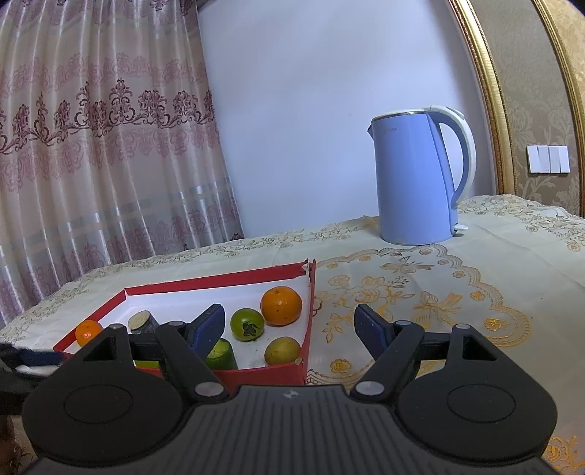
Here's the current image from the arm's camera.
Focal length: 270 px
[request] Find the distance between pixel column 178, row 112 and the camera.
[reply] 116.5 cm
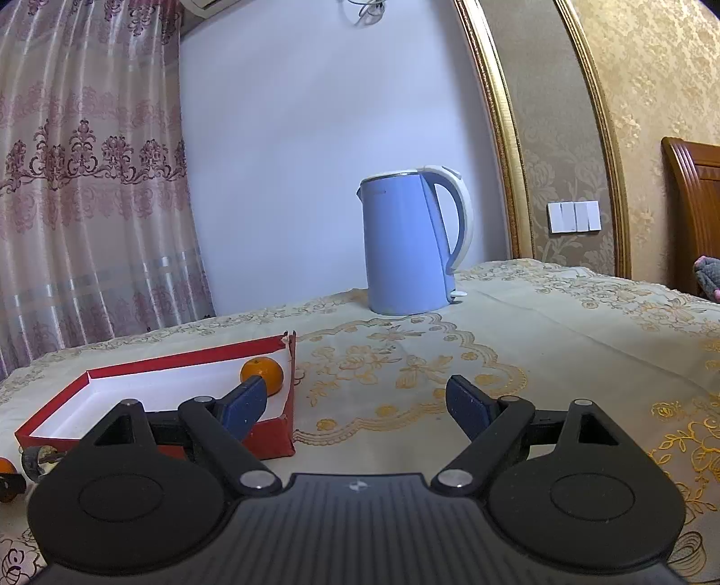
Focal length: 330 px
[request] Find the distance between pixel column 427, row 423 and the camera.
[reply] 24.7 cm
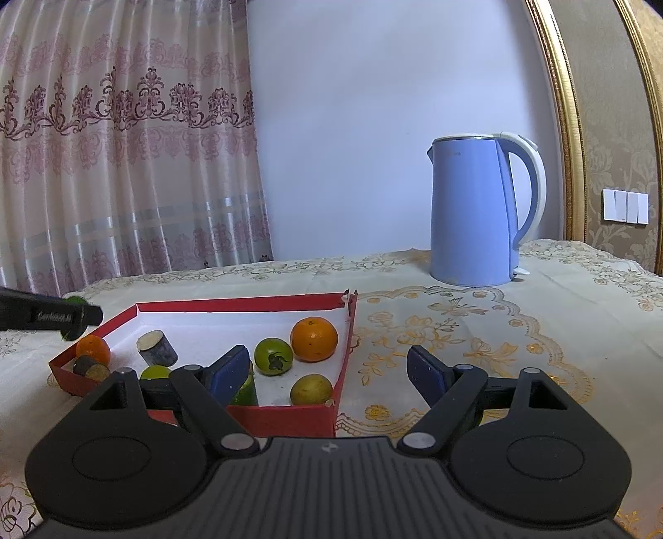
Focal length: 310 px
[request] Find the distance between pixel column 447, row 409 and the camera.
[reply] 6.7 cm
